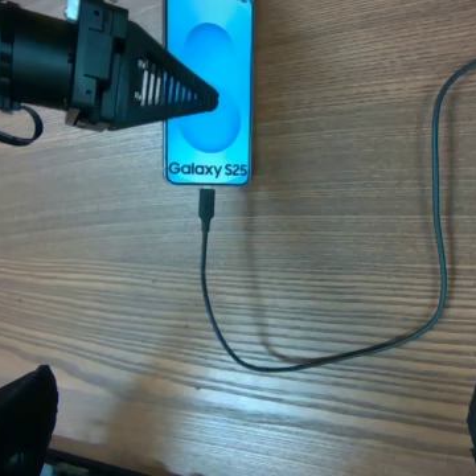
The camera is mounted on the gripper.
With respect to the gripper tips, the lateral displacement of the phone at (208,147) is 4.7 cm left.
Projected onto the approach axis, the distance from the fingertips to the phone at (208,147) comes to 27.4 cm.
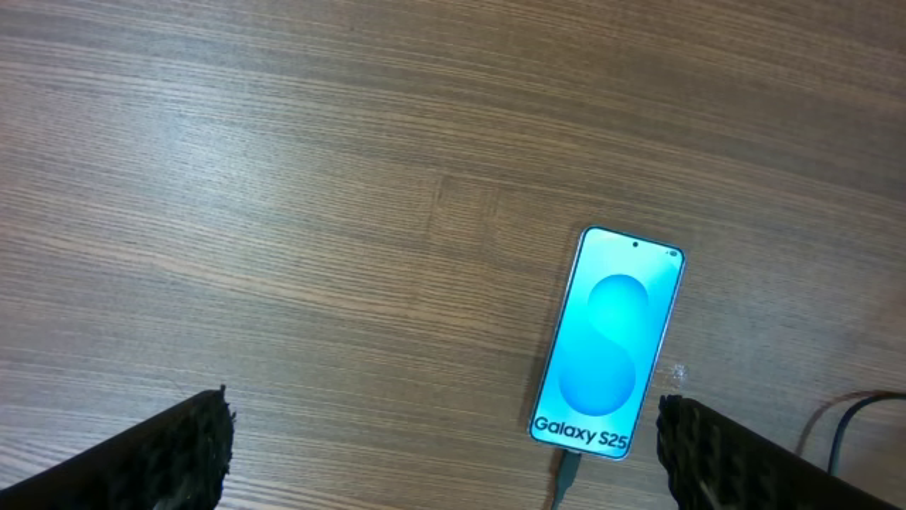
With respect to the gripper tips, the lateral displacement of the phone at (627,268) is 11.3 cm right.
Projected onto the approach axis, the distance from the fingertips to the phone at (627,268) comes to 19.3 cm.
